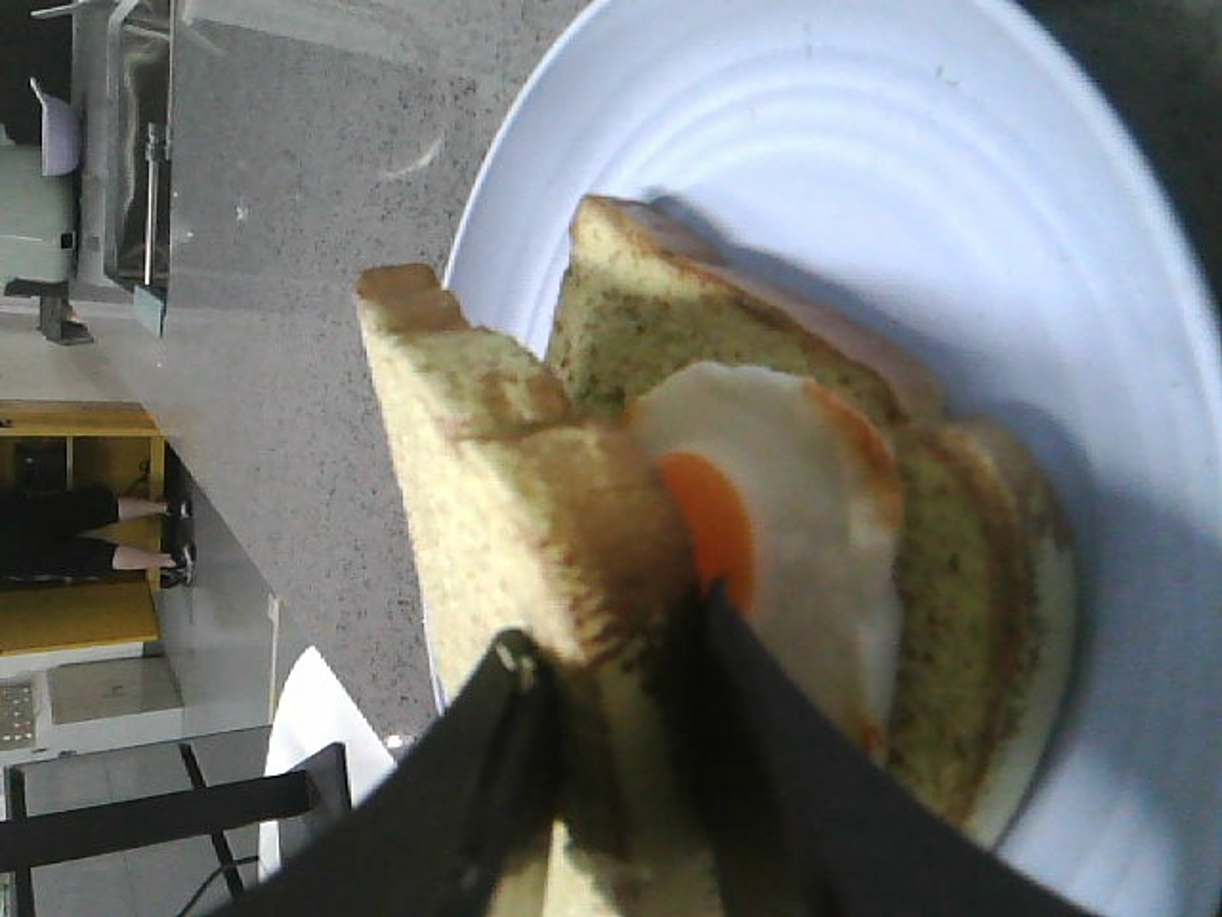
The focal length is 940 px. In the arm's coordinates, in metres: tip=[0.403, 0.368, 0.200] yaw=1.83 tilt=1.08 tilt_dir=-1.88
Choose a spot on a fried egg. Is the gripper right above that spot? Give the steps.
Fried egg: pixel (764, 526)
Spot straight below the gripper: (885, 668)
Offset right in the image: about -0.010 m
Offset up in the image: about 0.021 m
Image right, in the arm's axes = (cos(yaw), sin(yaw)) = (cos(1.83), sin(1.83)) = (-0.256, 0.967)
Image up, in the arm's axes = (-sin(yaw), cos(yaw)) = (-0.967, -0.256)
Move = offset right * image right + offset up * image up = -0.010 * (-0.256, 0.967) + 0.021 * (-0.967, -0.256) = (-0.018, -0.015) m
New position = tip + move = (0.403, 0.368) + (-0.018, -0.015) = (0.385, 0.353) m
Length of the move = sqrt((-0.018)^2 + (-0.015)^2) = 0.023 m
Lined up (within 0.02 m)? 0.023 >= 0.02, so no
